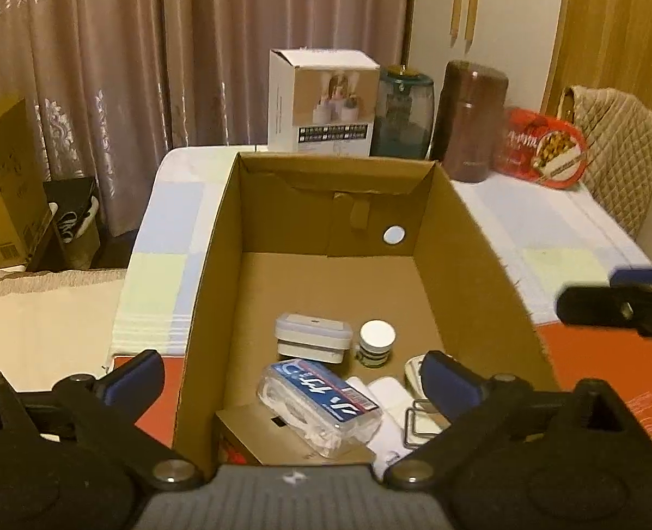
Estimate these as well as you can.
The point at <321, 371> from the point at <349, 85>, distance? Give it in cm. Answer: Roughly 40.8cm in a straight line.
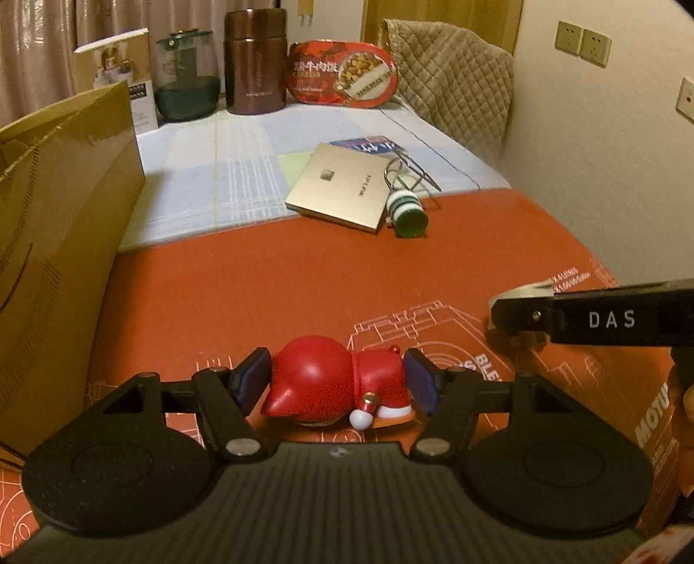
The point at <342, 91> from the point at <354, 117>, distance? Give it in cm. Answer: Roughly 7.5cm in a straight line.
